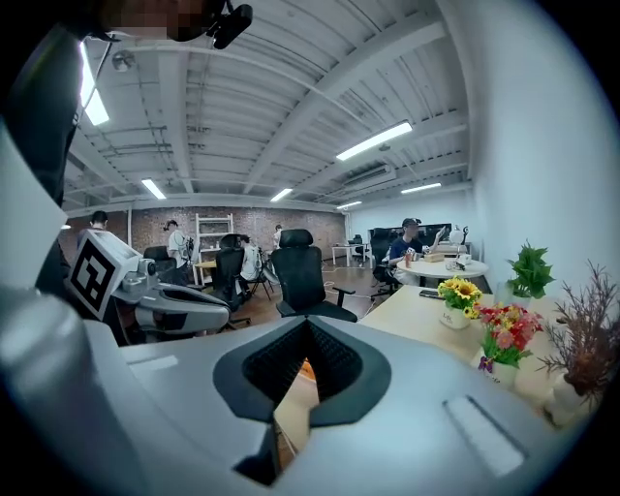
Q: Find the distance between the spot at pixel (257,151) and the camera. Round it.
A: 278 centimeters
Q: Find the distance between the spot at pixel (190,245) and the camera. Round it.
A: 235 centimeters
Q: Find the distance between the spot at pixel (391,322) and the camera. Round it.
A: 51 centimeters
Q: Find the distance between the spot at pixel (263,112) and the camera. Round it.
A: 178 centimeters
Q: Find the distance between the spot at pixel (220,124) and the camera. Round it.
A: 180 centimeters
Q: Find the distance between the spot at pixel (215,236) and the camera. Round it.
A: 413 centimeters
